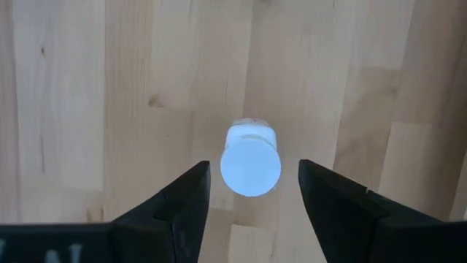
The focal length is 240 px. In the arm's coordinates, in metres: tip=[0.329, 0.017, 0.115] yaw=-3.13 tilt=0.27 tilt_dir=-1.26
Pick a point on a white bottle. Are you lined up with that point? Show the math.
White bottle: pixel (250, 162)
Spot straight below the gripper: (255, 152)
Offset right in the image: about -0.003 m
Offset up in the image: about -0.006 m
Image right, in the arm's axes = (cos(yaw), sin(yaw)) = (cos(-3.13), sin(-3.13)) = (-1.000, -0.012)
Image up, in the arm's axes = (-sin(yaw), cos(yaw)) = (0.012, -1.000)
Move = offset right * image right + offset up * image up = -0.003 * (-1.000, -0.012) + (-0.006) * (0.012, -1.000) = (0.003, 0.006) m
Goal = tip + move = (0.329, 0.017) + (0.003, 0.006) = (0.332, 0.023) m
Distance to move = sqrt(0.003^2 + 0.006^2) = 0.007 m
Lined up (within 0.02 m)? 0.007 < 0.02, so yes
